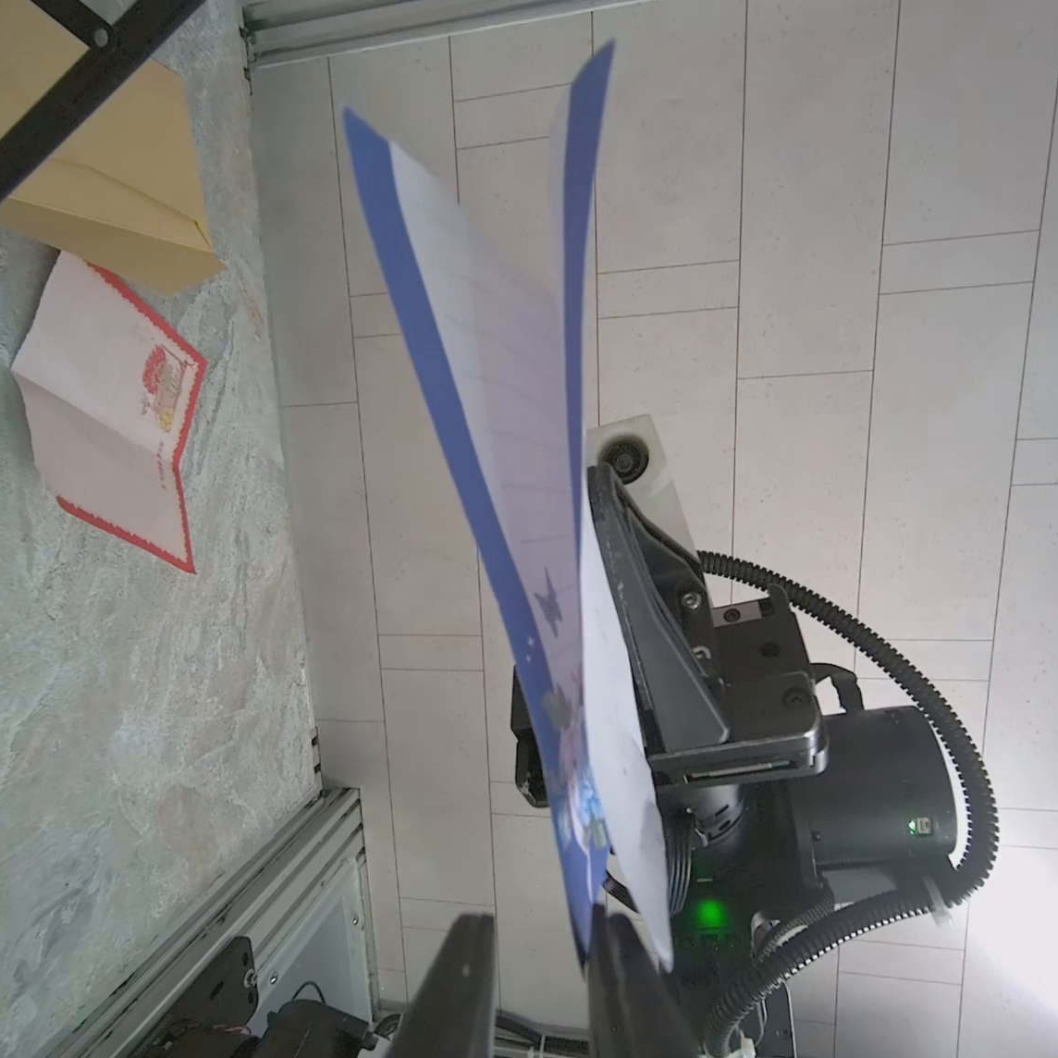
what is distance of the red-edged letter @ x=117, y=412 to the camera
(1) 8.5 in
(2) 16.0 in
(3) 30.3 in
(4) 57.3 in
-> 2
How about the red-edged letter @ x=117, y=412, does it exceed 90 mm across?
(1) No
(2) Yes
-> 2
